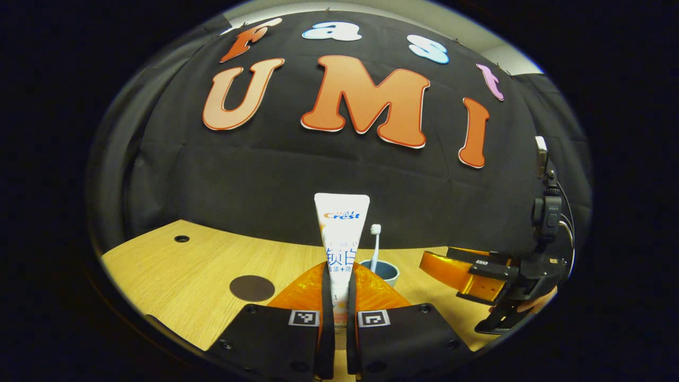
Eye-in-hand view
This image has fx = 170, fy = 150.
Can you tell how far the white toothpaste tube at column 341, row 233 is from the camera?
11.2 centimeters
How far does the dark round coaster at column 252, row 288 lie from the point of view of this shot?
28.4 centimeters
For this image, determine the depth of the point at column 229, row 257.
37.3 centimeters
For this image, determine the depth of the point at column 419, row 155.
52.5 centimeters
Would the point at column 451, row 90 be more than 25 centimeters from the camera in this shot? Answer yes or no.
yes
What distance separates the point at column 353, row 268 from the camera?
11.4 centimeters
